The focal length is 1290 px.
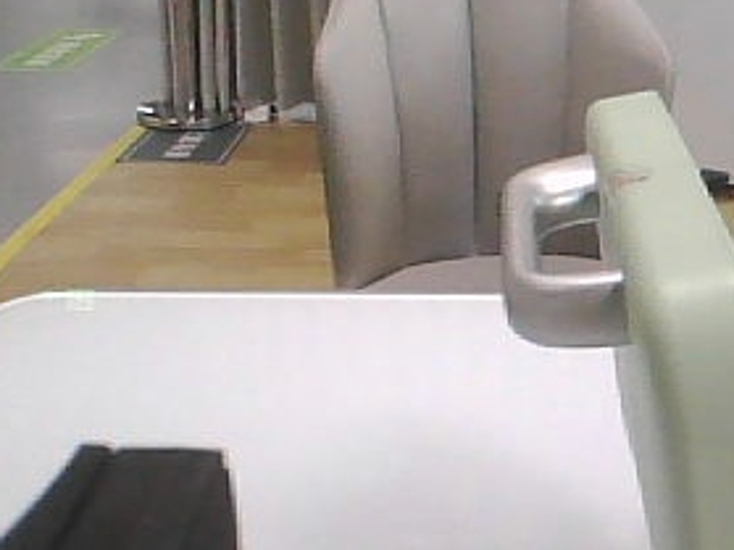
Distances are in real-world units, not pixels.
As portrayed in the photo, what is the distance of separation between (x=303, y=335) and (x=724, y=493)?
56.8 centimetres

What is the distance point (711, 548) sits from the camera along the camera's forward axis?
1.127 feet

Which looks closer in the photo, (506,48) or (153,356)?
(153,356)

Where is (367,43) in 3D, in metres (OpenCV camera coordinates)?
(0.000, -0.300, 1.678)

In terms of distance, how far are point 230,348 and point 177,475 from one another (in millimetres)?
772

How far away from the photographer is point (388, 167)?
5.616ft

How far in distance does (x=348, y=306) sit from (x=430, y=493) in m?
0.259

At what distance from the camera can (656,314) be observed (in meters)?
0.341

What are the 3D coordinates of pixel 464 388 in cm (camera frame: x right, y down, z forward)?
(6.1, 7.1, 80.6)

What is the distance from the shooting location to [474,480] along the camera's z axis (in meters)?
0.704

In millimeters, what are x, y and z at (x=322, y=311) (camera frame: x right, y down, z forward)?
(-31, 26, 924)

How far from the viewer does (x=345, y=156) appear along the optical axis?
65.42 inches

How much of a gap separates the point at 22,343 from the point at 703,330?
2.109ft

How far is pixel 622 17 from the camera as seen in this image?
5.556ft

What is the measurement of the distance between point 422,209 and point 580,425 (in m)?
1.037

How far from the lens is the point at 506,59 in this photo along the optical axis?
1.755 metres

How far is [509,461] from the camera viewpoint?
2.372ft

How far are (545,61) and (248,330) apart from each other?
0.961m

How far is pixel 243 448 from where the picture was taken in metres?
0.750
